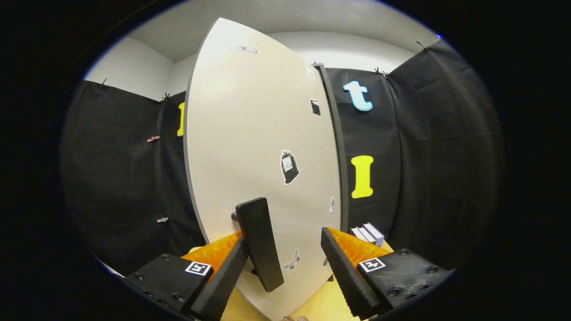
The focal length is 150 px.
How far away does the spot at pixel (354,69) sit from the point where this was shot?
A. 0.632m
B. 0.979m
C. 1.514m
B. 0.979m

So how far away from us is the spot at pixel (352,166) in this picture?
A. 2.098m
B. 1.396m
C. 0.928m
C. 0.928m

depth from camera for the spot at pixel (381,133)
A. 0.925m
B. 0.459m
A. 0.925m

Tell me: the spot at pixel (233,257) or the spot at pixel (350,97), which is nearer the camera?
A. the spot at pixel (350,97)
B. the spot at pixel (233,257)
B. the spot at pixel (233,257)

